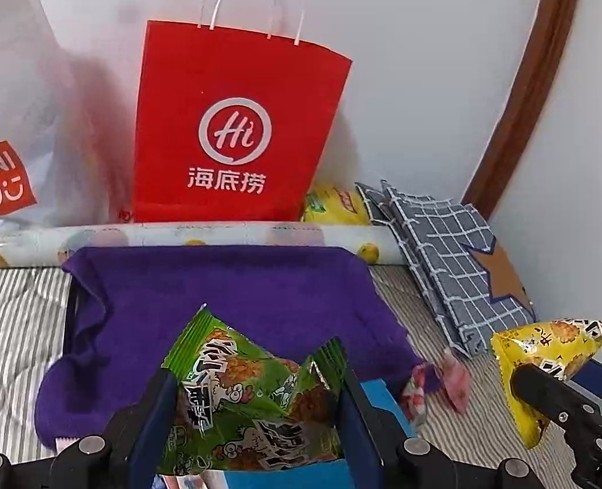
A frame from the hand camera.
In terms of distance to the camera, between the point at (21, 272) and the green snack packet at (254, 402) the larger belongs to the point at (21, 272).
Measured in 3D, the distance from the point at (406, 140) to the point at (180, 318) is 20 inches.
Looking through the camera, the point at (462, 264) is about 22 inches away.
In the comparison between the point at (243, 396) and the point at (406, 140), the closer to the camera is the point at (243, 396).
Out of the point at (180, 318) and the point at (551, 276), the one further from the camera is the point at (551, 276).
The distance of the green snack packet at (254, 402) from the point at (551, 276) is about 28 inches.
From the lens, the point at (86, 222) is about 14 inches away.
